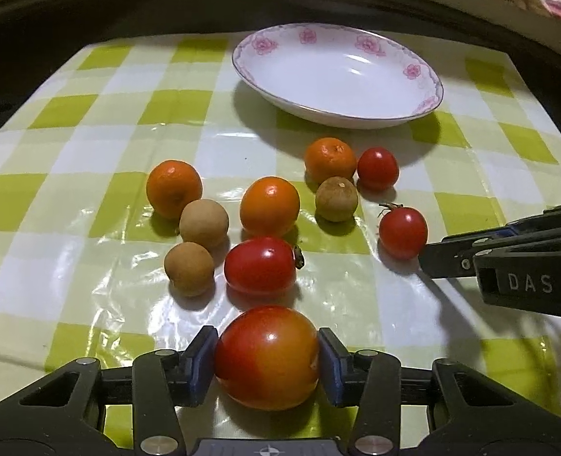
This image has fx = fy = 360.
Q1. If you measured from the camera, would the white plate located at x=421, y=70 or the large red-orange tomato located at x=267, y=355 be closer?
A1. The large red-orange tomato, by the look of it.

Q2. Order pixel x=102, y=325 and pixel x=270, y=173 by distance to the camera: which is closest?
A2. That would be pixel x=102, y=325.

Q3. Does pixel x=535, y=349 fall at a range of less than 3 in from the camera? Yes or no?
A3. no

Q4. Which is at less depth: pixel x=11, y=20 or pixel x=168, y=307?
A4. Pixel x=168, y=307, I think.

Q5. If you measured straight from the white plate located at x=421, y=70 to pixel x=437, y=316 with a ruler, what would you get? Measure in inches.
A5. Straight line: 9.3 in.

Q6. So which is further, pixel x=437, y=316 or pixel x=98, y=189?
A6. The more distant is pixel x=98, y=189.

